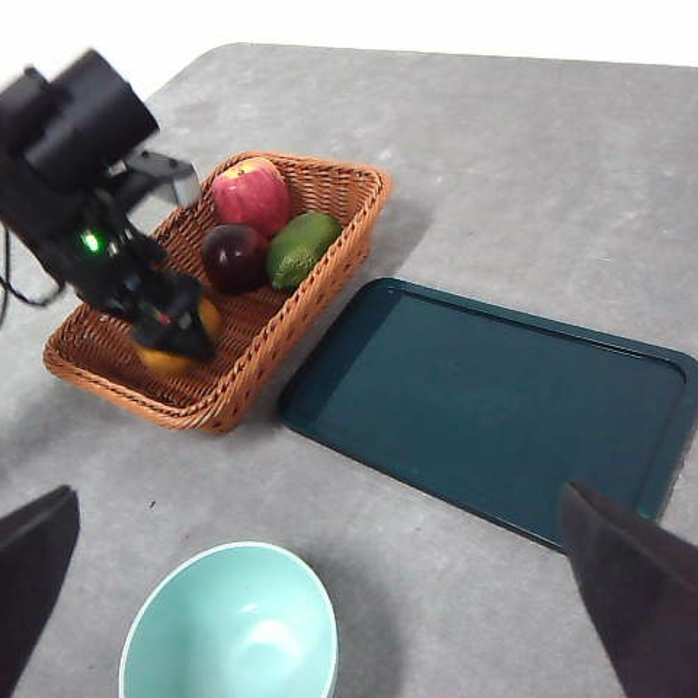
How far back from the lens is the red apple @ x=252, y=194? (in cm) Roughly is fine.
58 cm
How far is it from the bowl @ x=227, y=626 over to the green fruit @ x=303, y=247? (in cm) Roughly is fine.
29 cm
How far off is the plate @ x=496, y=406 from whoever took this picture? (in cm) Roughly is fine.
45 cm
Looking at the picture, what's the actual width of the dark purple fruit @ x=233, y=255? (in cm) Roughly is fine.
5 cm
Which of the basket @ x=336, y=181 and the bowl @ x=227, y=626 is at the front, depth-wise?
the bowl
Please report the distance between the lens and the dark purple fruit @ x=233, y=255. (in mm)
546 mm
